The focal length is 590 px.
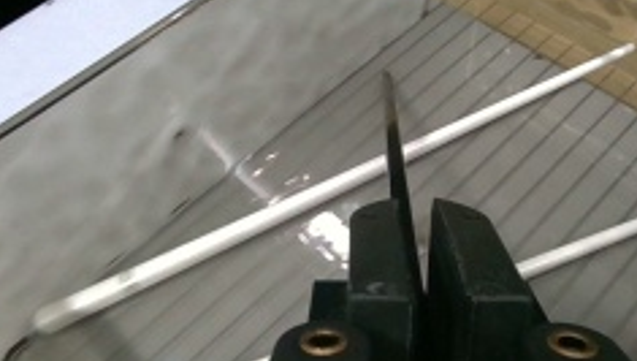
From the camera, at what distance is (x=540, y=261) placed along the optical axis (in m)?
0.190

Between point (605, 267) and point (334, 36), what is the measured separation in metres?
0.128

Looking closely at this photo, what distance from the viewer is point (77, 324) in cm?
20.3

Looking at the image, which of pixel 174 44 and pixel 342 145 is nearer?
pixel 174 44

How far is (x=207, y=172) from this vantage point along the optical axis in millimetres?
222

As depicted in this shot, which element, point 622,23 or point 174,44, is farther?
point 622,23

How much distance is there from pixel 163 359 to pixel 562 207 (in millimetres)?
144

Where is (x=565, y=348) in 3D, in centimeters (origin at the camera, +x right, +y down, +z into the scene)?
(2.9, 2.0, 6.6)

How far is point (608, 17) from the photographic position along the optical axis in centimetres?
23.3

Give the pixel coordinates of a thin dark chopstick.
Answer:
(394,145)

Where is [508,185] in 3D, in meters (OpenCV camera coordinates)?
(0.069, 0.002, 0.209)

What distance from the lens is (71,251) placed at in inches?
7.78

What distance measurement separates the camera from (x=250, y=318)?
0.196 meters

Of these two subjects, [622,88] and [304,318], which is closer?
[304,318]

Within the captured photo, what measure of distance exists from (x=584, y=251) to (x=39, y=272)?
0.177m

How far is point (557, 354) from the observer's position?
2.53 inches

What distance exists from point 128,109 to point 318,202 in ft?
0.233

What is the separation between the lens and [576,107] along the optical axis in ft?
0.732
